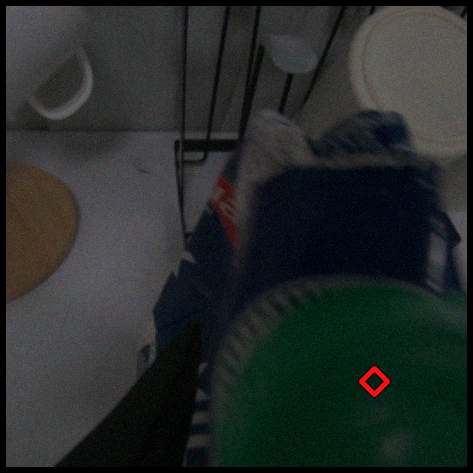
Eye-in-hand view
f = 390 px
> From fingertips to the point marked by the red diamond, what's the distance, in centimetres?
3.9
